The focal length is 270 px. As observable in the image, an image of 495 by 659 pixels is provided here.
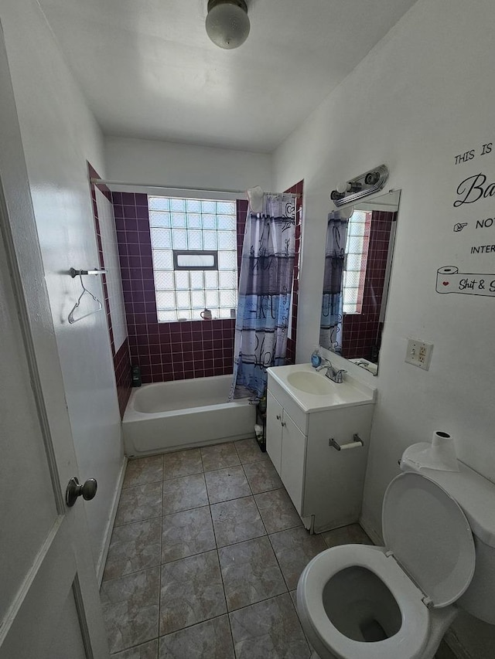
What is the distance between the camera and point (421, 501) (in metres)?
1.02

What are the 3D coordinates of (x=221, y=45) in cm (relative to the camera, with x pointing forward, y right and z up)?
(118, -11, 125)

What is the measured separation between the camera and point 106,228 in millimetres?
2193

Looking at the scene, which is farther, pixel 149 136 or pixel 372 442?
pixel 149 136

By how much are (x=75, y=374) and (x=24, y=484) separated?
86 cm

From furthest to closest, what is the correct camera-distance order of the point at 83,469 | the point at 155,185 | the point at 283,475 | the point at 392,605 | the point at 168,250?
the point at 168,250, the point at 155,185, the point at 283,475, the point at 83,469, the point at 392,605

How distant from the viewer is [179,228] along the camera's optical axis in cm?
274

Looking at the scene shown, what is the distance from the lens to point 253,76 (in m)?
1.55

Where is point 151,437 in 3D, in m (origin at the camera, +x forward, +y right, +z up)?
(2.28, -0.81, -0.92)

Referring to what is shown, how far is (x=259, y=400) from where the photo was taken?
96.8 inches

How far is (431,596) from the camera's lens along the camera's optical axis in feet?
3.06

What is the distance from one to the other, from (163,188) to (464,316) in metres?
2.20

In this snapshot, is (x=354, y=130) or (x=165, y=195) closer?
(x=354, y=130)

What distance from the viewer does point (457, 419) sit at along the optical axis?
1.09 metres

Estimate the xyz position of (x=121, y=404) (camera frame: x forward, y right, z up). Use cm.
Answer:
(225, -106, -63)

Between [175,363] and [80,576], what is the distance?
2275 mm

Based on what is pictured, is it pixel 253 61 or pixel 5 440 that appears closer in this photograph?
pixel 5 440

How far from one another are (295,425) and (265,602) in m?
0.83

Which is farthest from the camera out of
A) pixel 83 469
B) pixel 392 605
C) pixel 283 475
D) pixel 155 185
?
pixel 155 185

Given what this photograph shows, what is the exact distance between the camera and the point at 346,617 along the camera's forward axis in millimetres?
1072

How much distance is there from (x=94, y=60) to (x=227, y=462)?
273 centimetres

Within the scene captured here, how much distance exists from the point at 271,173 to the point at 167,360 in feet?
7.23

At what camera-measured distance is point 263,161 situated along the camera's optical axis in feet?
8.61
